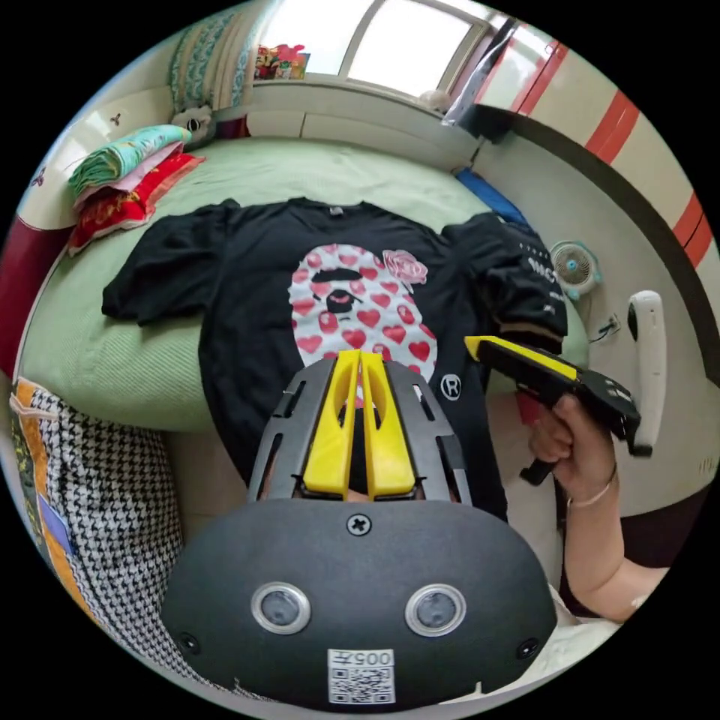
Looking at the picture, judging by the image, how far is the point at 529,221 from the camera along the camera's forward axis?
36.08 inches

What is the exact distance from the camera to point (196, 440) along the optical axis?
587mm

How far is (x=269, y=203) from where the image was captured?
41.3 centimetres

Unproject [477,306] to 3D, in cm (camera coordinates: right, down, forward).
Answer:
(25.8, -13.8, 42.9)

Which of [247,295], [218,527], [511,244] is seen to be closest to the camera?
[218,527]

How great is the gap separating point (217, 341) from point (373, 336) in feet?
0.84

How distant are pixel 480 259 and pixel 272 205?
20.99 inches

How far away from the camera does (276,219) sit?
0.40m

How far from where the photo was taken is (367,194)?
0.58 m

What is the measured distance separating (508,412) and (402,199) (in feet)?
3.83

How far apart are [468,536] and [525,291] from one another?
49.8 centimetres

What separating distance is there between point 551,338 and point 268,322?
2.089ft

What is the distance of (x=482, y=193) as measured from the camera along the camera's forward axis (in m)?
1.01

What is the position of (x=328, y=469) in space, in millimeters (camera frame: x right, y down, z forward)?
(-12, 35, 67)

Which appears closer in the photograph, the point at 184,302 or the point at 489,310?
the point at 184,302

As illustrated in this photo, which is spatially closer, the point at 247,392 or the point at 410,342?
the point at 247,392

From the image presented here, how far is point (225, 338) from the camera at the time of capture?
0.945ft

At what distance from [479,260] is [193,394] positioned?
0.64 m

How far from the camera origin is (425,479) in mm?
64

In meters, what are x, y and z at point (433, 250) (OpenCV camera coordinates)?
(0.188, -0.309, 0.498)

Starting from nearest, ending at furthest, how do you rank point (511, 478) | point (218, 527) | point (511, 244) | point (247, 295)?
point (218, 527) < point (247, 295) < point (511, 244) < point (511, 478)

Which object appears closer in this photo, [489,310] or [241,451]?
[241,451]

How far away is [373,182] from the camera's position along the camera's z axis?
0.66 m
